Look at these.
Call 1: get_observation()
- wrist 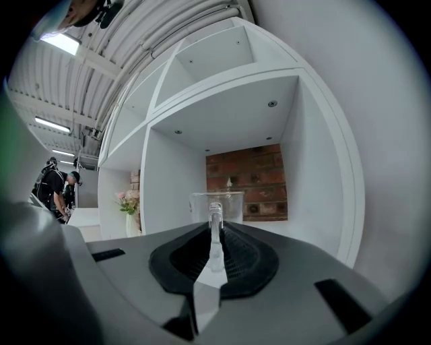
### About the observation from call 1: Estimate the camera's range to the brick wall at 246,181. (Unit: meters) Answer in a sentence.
I'd estimate 0.385 m.

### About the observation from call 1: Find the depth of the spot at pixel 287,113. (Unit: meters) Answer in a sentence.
It's roughly 0.147 m from the lens.

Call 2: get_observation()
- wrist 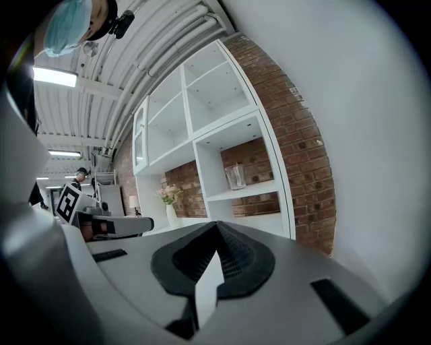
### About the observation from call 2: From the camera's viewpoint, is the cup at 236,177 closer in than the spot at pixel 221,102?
yes

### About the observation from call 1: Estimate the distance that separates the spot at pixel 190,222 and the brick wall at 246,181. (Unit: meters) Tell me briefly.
Just about 0.248 m.

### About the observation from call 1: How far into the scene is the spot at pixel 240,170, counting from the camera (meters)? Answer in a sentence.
That's 0.400 m.

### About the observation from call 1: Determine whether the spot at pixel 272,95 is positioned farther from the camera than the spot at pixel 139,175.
no

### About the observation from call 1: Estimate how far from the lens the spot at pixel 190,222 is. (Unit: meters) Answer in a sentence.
It's roughly 0.247 m from the lens.

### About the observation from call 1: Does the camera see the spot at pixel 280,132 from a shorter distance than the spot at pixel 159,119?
no

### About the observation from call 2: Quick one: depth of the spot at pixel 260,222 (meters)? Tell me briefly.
Roughly 0.503 m.

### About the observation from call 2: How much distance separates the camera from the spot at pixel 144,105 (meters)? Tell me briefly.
0.679 m, roughly.

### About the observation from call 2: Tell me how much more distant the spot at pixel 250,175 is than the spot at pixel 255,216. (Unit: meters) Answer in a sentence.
The gap is 0.085 m.

